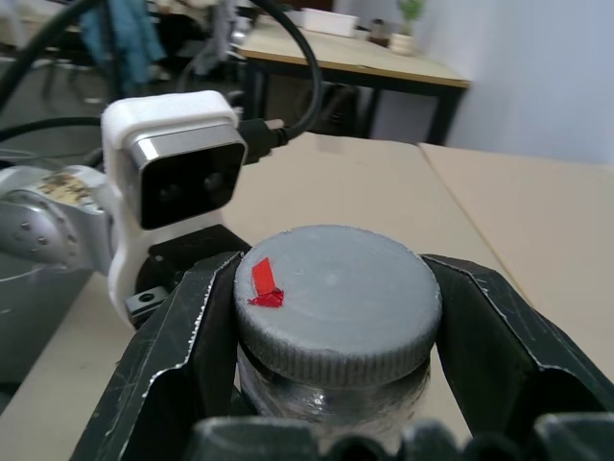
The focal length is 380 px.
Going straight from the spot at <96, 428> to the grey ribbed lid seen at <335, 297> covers 1.9 inches.
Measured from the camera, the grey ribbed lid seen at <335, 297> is 3.2 inches away.
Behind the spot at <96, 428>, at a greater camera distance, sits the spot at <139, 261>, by 3.8 inches.
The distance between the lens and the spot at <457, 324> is 3.2 inches.
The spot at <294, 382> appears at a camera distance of 3.0 inches.
